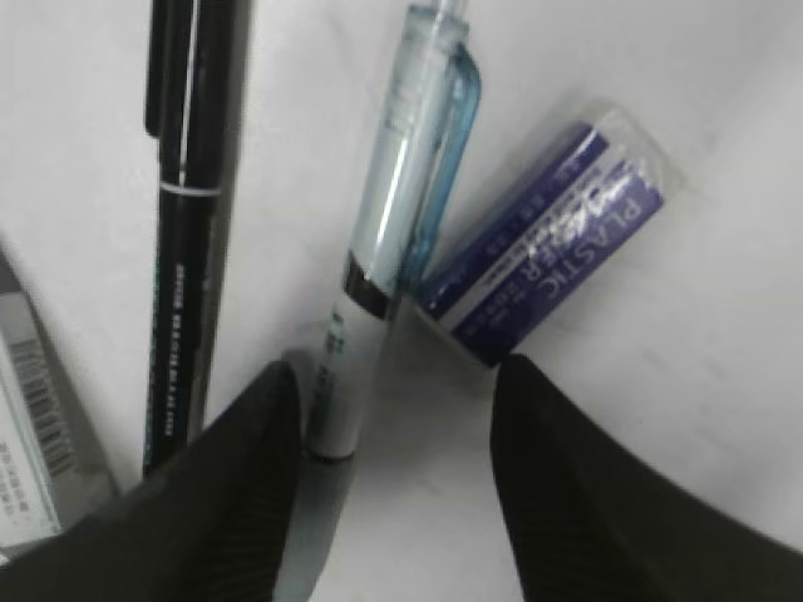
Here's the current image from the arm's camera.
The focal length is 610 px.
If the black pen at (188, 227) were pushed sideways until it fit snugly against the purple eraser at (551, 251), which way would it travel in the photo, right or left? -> Right.
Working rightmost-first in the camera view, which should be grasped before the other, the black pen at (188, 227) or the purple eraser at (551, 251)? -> The purple eraser.
